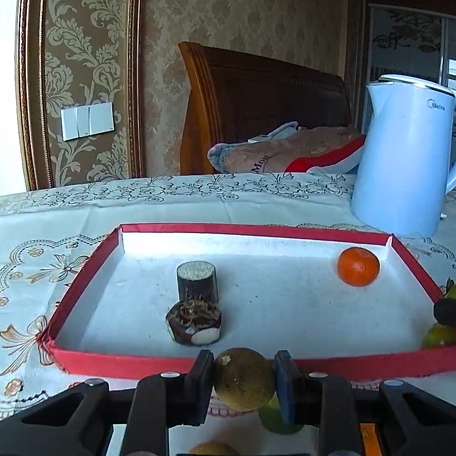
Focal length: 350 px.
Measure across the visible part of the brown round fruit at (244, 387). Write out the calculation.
Actual span ≈ 2.7 cm
Edges: (244, 348), (244, 411)
Span in the image = 411 - 348 = 63 px
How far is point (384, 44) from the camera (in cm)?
285.9
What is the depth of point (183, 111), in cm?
122.8
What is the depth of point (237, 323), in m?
0.288
